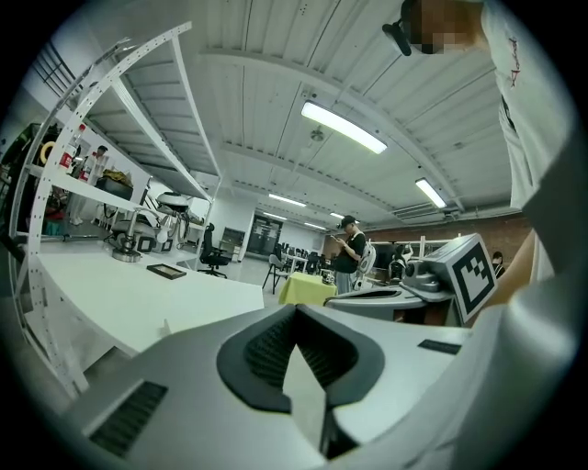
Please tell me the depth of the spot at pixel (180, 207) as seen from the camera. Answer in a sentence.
It's about 1.16 metres away.
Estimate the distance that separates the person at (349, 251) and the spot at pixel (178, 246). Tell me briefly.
Roughly 2.00 metres in a straight line.
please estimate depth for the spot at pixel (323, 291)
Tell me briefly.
About 1.61 metres from the camera.
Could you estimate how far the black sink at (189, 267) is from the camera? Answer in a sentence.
I can't find the black sink in this picture.
